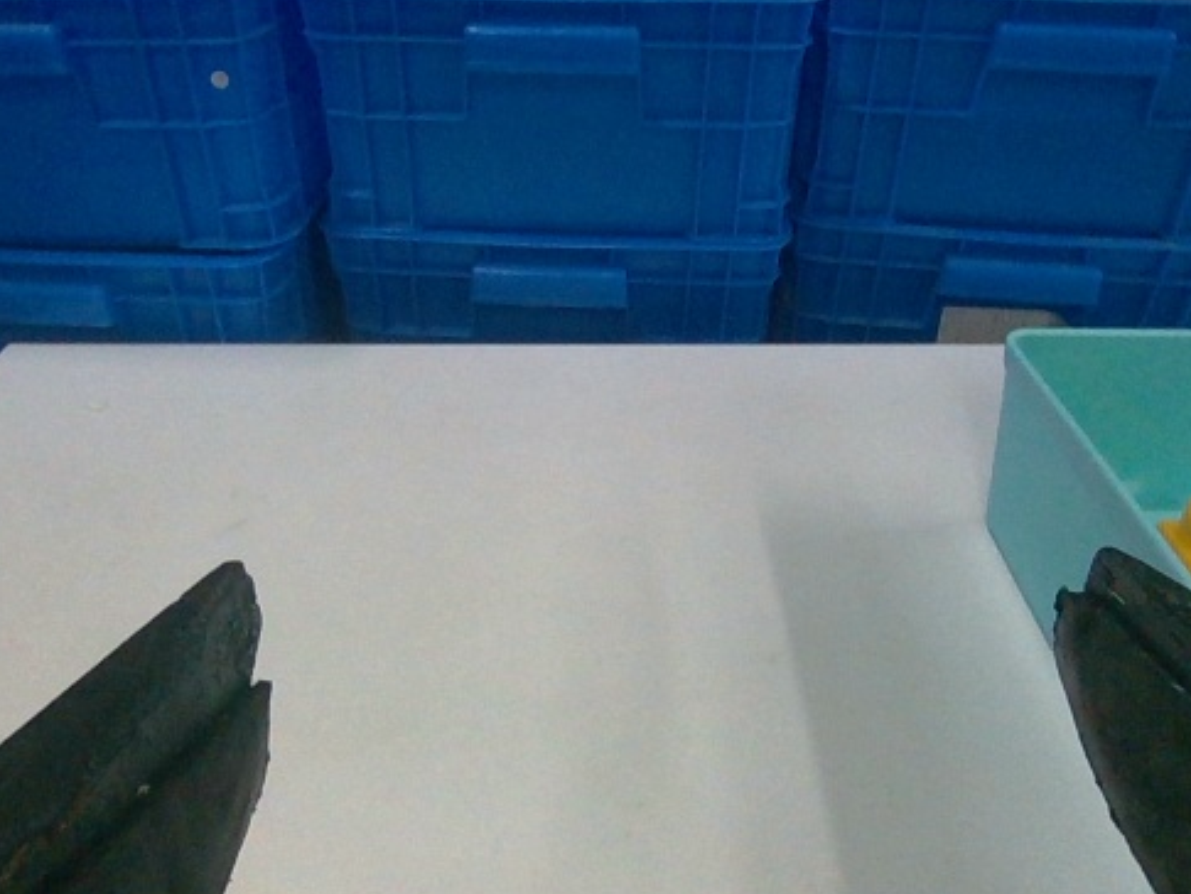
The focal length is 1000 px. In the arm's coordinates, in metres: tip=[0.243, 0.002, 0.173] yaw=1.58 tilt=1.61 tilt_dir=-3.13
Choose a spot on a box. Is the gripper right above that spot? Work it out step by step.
Box: pixel (1042, 450)
Going straight down, the gripper lands: below the image
Gap right in the image ~ 0.185 m
Gap up in the image ~ 0.266 m
Image right, in the arm's axes = (cos(yaw), sin(yaw)) = (cos(1.58), sin(1.58)) = (-0.009, 1.000)
Image up, in the arm's axes = (-sin(yaw), cos(yaw)) = (-1.000, -0.009)
Move = gap right * image right + gap up * image up = 0.185 * (-0.009, 1.000) + 0.266 * (-1.000, -0.009) = (-0.268, 0.183) m
Target = tip + move = (0.243, 0.002) + (-0.268, 0.183) = (-0.025, 0.185) m
Distance to move = sqrt((-0.268)**2 + 0.183**2) = 0.325 m
Lined up (within 0.02 m)? 0.325 >= 0.02, so no
